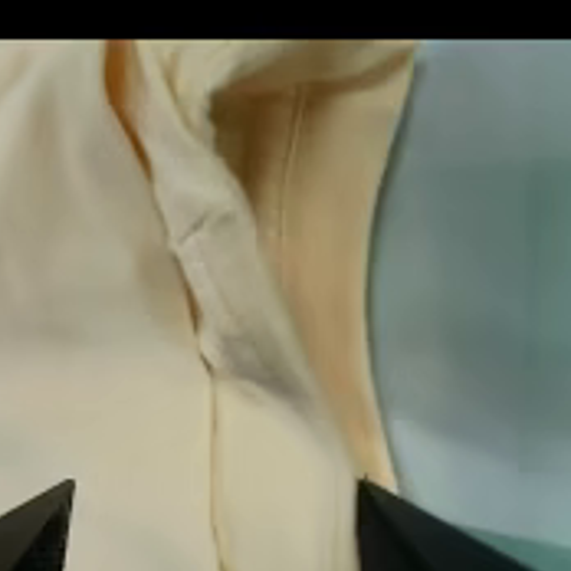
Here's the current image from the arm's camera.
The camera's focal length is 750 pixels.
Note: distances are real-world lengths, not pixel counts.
### Calculate the distance from the spot at (159, 260) to the spot at (401, 464).
81 millimetres

### Work out how far the spot at (507, 316) is from the camera's viewpoint.
159 millimetres

### am i right that the spot at (205, 339) is further from camera than the spot at (569, 257)
yep

### Compare the depth of the spot at (464, 382) and the spot at (159, 260); which is closer to the camera?
the spot at (464, 382)

### If I'm looking through this camera, how far away is the spot at (401, 464)?
179 millimetres

### So how far away from us is the spot at (323, 159) in this picture?
171 millimetres

### So how far is the spot at (464, 382) from the spot at (507, 316)?
18 millimetres

